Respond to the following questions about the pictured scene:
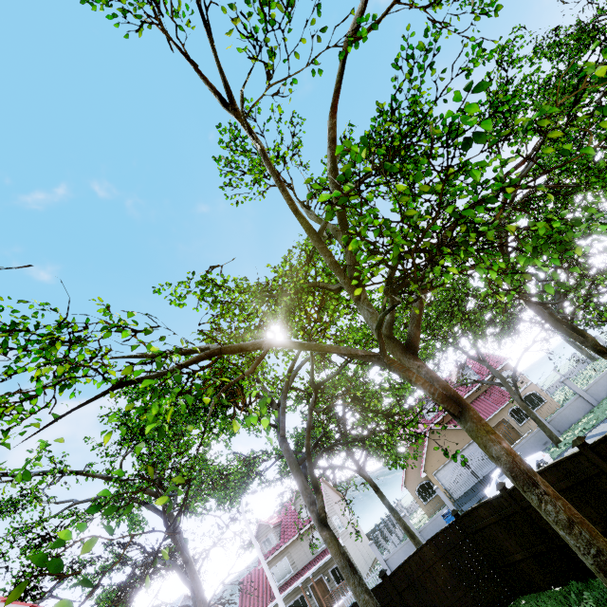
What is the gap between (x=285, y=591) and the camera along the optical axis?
1045 inches

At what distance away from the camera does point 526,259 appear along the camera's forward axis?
3.74m

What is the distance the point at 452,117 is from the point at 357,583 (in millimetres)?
12934

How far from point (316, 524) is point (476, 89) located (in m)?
13.0

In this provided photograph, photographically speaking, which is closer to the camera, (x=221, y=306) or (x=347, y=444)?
(x=221, y=306)

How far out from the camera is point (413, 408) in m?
13.0

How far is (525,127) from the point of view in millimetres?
3068

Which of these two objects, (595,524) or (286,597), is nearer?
(595,524)

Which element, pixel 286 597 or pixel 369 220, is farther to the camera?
pixel 286 597

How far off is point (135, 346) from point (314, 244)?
512 cm

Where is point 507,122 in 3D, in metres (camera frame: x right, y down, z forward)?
(7.93, -7.01, 11.77)

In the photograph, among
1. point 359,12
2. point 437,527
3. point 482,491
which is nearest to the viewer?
point 359,12

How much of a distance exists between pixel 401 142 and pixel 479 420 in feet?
21.4

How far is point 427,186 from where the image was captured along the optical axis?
2.99m

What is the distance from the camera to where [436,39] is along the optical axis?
239 inches

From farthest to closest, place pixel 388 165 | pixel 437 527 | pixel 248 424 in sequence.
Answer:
1. pixel 437 527
2. pixel 248 424
3. pixel 388 165

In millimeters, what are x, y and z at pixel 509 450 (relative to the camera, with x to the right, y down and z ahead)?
(3712, 2637, 5461)

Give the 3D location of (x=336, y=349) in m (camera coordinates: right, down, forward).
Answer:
(0.69, 0.97, 6.38)

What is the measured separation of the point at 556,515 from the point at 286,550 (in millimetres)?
32747

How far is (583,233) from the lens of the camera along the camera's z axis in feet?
52.0

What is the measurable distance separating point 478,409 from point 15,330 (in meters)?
38.3

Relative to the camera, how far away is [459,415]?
6.01 meters

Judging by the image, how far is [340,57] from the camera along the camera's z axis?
185 inches
